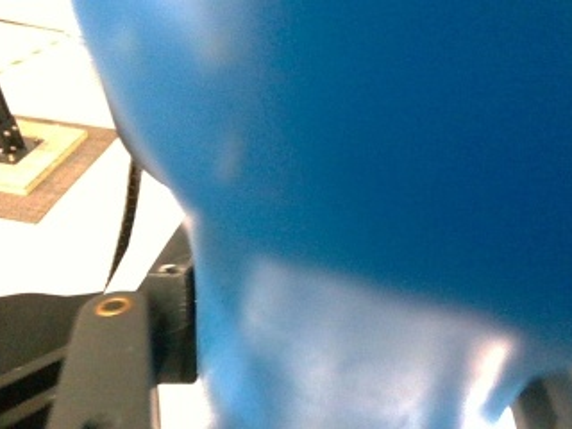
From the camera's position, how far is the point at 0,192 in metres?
1.205

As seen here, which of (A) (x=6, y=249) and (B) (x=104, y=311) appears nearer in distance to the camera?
(B) (x=104, y=311)

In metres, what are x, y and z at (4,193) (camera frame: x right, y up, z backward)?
(-0.888, 0.065, -1.198)

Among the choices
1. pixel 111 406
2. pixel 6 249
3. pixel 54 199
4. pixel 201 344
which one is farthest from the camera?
pixel 54 199

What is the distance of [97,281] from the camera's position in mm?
998

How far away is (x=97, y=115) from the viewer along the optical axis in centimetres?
164.5

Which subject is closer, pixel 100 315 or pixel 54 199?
pixel 100 315

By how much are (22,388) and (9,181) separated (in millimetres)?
1420

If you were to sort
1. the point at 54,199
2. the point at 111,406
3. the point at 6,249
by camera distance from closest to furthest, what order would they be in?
the point at 111,406
the point at 6,249
the point at 54,199

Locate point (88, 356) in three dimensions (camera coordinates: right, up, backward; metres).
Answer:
(-0.031, -0.023, -0.061)

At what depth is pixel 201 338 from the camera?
0.262ft

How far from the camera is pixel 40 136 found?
141.9 centimetres

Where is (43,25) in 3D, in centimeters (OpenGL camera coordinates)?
(-156.8, 122.1, -246.0)

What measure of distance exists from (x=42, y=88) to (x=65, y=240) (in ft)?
3.623

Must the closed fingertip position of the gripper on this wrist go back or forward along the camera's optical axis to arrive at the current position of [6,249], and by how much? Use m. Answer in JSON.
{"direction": "forward", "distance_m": 0.925}

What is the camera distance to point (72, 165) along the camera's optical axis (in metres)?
1.353

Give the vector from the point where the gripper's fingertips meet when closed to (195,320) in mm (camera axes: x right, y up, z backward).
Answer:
(-25, -16, 32)

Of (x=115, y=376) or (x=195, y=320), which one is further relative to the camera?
(x=195, y=320)

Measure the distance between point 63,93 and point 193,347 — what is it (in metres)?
2.053

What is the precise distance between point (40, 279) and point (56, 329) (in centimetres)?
80.5

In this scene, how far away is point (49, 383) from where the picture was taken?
69 mm

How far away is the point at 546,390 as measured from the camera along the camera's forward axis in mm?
62

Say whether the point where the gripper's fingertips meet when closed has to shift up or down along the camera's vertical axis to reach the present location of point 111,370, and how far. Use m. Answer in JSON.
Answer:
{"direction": "down", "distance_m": 0.017}

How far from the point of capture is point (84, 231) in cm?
112.8

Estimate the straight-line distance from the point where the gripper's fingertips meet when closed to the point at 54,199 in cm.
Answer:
132.3

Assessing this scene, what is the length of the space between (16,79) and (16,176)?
0.908m

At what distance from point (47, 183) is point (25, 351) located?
45.56 inches
